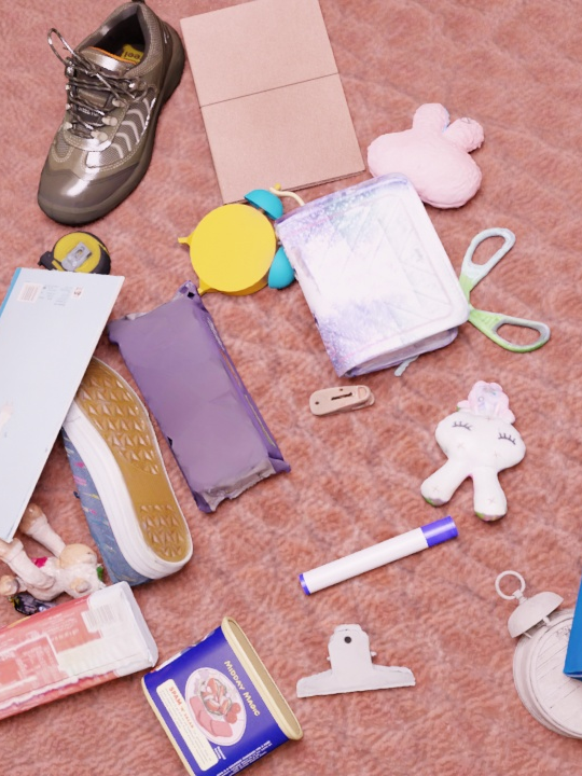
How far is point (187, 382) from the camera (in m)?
0.883
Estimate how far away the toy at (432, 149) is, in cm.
92.9
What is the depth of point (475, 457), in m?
0.843
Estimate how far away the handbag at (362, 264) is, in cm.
88.7
